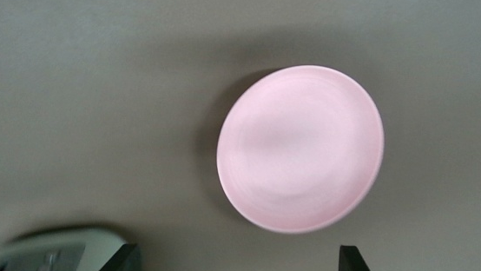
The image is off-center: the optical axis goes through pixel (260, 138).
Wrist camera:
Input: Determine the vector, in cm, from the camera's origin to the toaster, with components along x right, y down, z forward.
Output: (-21.8, 11.7, 31.8)
